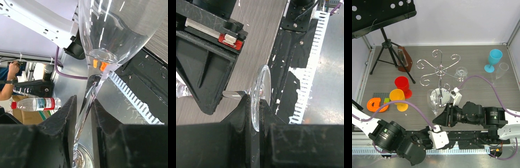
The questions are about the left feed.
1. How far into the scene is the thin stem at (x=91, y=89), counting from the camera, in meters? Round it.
0.12 m
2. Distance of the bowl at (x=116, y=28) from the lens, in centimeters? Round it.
10 cm
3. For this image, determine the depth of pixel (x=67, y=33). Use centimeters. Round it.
37 cm
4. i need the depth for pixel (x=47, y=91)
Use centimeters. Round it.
85 cm
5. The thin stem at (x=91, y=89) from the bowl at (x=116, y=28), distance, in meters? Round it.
0.05 m
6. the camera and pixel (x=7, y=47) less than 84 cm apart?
yes
